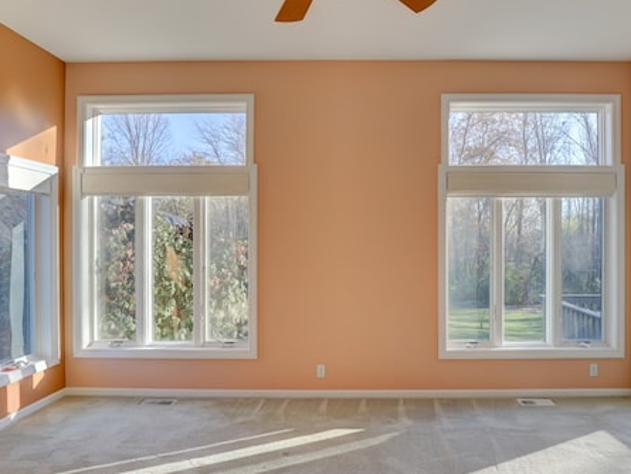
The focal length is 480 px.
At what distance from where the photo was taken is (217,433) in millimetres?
3634

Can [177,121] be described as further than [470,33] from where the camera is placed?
Yes

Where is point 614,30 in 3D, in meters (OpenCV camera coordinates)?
(2.37, -1.63, 3.64)

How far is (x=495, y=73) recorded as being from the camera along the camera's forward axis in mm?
4333

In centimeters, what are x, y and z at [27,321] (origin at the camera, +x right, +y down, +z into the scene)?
(-250, 74, 436)

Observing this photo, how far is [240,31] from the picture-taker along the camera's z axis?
389 cm

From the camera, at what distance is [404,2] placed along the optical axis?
8.15ft

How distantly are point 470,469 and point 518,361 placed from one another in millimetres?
1676

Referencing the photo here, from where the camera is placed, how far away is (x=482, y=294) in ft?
14.5

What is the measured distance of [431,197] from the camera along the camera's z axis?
4342 millimetres

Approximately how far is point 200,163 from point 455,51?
8.36 ft

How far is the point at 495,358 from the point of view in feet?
14.1

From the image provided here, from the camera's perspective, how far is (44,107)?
174 inches

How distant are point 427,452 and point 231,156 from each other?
3.05 meters

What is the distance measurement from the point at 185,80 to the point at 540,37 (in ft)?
10.3

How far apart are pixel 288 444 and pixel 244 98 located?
3.00 metres

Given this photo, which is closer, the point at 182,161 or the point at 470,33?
the point at 470,33

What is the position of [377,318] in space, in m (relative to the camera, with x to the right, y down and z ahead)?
(0.58, 0.76, 4.39)

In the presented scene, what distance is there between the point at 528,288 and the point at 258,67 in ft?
10.8

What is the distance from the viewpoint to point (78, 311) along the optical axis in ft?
15.2
